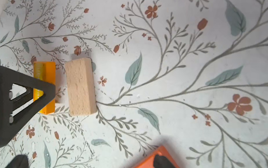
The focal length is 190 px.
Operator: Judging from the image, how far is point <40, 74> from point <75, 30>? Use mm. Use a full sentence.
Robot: A straight line from point <40, 74> to point <75, 30> would be 67 mm long.
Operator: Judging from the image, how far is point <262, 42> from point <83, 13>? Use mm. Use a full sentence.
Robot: A straight line from point <262, 42> to point <83, 13> would be 175 mm long.
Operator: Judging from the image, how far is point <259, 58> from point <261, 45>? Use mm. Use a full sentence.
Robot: A straight line from point <259, 58> to point <261, 45> would be 10 mm long.
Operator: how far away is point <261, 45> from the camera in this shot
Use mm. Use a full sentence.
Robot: Point <261, 45> is at a depth of 176 mm.
